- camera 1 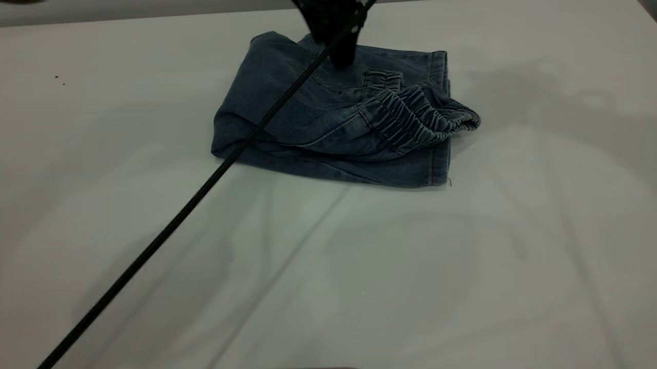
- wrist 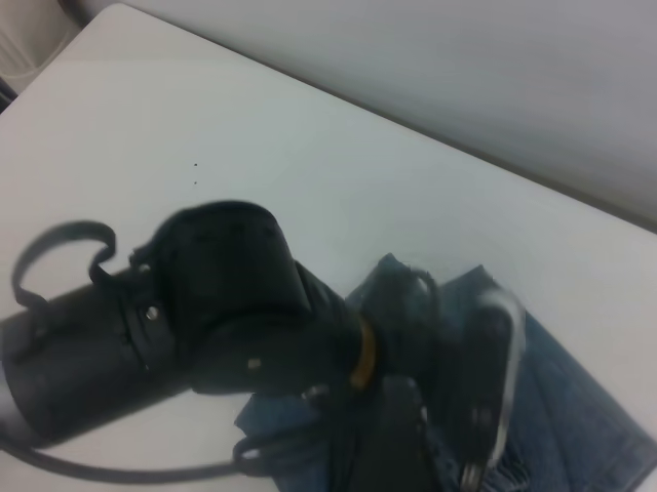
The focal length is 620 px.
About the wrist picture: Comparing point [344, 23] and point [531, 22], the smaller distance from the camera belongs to point [531, 22].
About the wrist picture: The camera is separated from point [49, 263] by 28.2in.
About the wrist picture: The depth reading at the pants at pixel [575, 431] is 18.8in.
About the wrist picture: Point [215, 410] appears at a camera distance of 22.8in.
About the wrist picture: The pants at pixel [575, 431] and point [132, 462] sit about 15.2in from each other.
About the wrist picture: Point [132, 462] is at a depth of 23.0in.
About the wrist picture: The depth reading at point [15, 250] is 29.3in.
